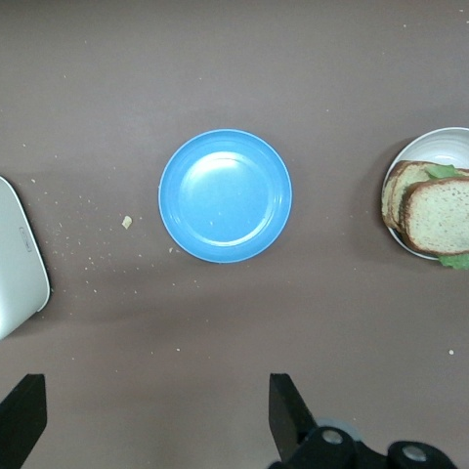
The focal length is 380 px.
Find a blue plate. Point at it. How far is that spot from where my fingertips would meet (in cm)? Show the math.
Where the fingertips would meet: pixel (159, 381), depth ≈ 16.4 cm
Blue plate: pixel (226, 191), depth ≈ 57.4 cm
Forward = object depth - fingertip depth = 57.4 - 16.4 = 41.0 cm
Right of the fingertips ≈ 7.6 cm
Down from the fingertips ≈ -13.5 cm
Total distance = √(forward² + right² + down²) = √(41.0² + 7.6² + (-13.5)²) = 43.8 cm
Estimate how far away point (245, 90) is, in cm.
56.0
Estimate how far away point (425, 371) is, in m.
0.626
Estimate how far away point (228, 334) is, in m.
0.618
